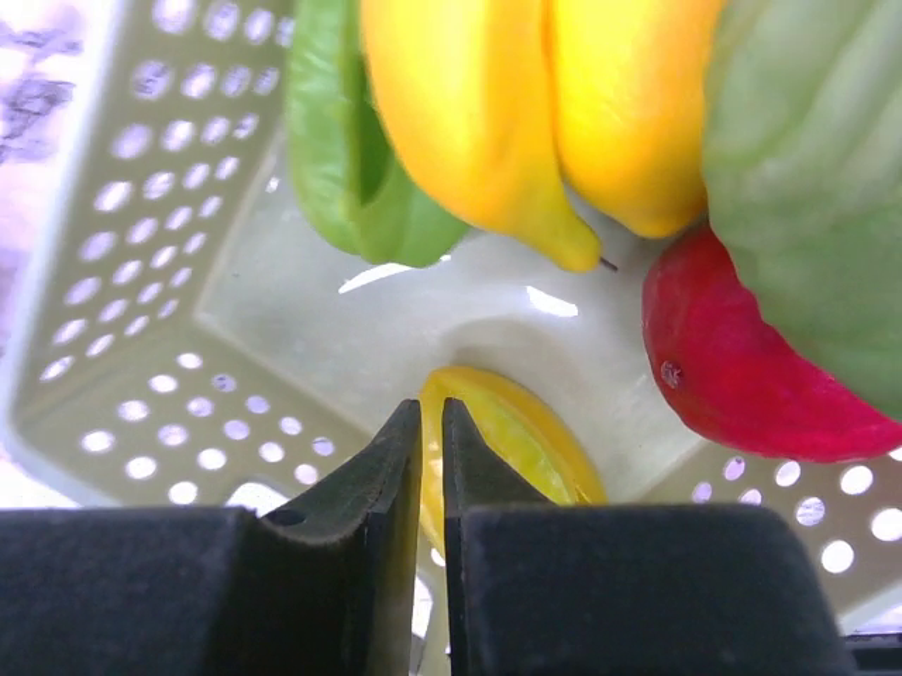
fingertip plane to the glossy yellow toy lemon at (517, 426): 1.1 centimeters
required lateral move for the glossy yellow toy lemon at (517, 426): right
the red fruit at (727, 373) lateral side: right
